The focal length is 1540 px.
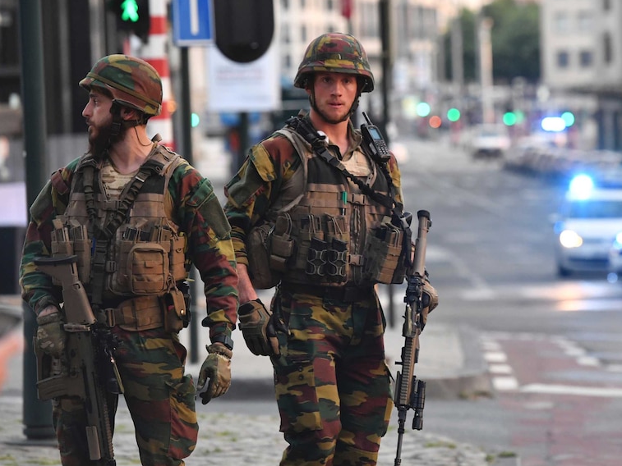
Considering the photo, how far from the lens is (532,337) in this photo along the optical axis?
57.2 ft

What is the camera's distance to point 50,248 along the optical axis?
523 cm

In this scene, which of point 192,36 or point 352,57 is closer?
point 352,57

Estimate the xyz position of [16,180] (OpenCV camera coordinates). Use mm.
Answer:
(-4126, -743, 21602)

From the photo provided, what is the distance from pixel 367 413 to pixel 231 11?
5.73 meters

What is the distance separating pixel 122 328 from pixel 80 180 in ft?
1.71

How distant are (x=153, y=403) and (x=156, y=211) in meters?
0.64

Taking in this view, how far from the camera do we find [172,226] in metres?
5.17

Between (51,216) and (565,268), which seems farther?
(565,268)

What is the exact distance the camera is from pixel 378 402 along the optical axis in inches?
224

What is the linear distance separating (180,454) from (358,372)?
86 centimetres

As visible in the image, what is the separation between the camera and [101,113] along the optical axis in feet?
17.0

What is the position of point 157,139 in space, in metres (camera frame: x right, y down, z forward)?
(-0.54, -0.33, 5.37)

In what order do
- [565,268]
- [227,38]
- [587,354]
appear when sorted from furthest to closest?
[565,268], [587,354], [227,38]

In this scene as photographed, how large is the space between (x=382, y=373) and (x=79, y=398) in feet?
4.06

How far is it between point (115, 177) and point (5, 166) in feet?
55.5

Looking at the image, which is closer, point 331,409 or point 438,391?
point 331,409

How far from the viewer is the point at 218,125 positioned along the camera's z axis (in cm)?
6951

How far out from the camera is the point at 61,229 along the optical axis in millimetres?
5087

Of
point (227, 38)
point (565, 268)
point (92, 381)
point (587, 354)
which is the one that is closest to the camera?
point (92, 381)

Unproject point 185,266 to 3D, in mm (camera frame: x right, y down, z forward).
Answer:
(-429, 114, 5255)

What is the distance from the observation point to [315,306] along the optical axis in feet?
18.6

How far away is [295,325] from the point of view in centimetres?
563
